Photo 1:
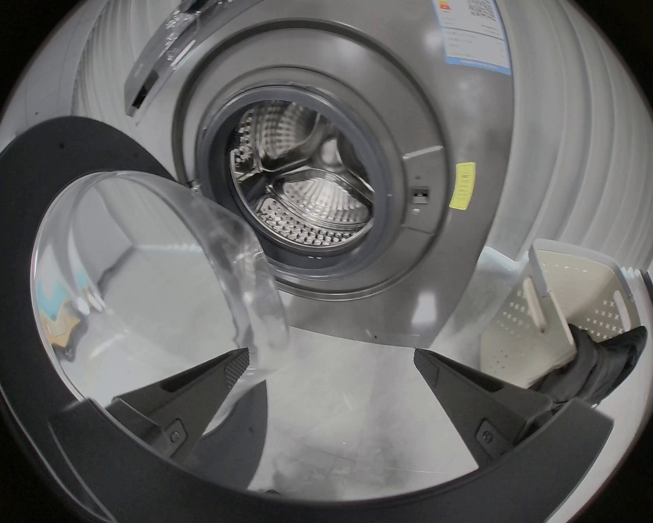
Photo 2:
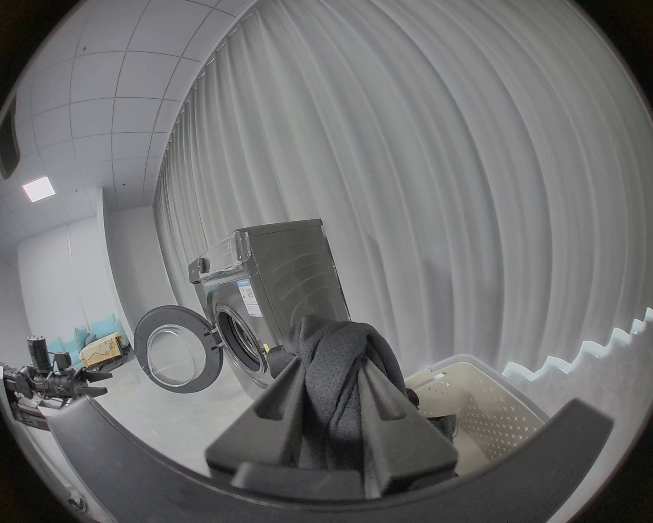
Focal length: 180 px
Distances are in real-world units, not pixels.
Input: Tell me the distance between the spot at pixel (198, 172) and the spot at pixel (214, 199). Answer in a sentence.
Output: The straight-line distance between the spot at pixel (198, 172) and the spot at pixel (214, 199) is 418 mm.
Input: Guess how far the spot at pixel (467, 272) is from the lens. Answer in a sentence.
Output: Measured from the camera, the spot at pixel (467, 272) is 507 mm away.
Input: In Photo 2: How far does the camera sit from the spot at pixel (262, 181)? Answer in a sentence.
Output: The spot at pixel (262, 181) is at a depth of 958 mm.
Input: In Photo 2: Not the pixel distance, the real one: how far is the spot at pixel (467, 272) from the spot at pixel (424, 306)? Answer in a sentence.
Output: As the crow flies, the spot at pixel (467, 272) to the spot at pixel (424, 306) is 229 mm.
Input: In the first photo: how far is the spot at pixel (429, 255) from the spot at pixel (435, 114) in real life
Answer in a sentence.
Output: Measured in 3D, the distance from the spot at pixel (435, 114) to the spot at pixel (429, 255) is 179 mm.
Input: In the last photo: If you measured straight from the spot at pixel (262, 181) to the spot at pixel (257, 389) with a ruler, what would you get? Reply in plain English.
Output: Straight-line distance, the spot at pixel (262, 181) to the spot at pixel (257, 389): 1105 mm.
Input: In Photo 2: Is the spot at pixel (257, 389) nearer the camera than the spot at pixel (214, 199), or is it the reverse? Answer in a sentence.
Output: Of the spot at pixel (257, 389) and the spot at pixel (214, 199), the shallower in depth is the spot at pixel (257, 389).
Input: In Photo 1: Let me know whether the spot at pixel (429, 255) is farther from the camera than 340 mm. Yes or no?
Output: no
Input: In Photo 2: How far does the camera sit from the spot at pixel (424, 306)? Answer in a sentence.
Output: Along the camera's viewing axis, the spot at pixel (424, 306) is 662 mm out.
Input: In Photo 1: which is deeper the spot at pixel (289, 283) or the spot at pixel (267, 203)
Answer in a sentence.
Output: Of the spot at pixel (289, 283) and the spot at pixel (267, 203), the one sitting further away is the spot at pixel (267, 203).
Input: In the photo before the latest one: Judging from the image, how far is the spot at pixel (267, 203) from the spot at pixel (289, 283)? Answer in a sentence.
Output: The spot at pixel (267, 203) and the spot at pixel (289, 283) are 313 mm apart.
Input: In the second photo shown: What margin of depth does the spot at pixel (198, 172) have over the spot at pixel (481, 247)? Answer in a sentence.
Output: The extra depth of the spot at pixel (198, 172) over the spot at pixel (481, 247) is 791 mm.
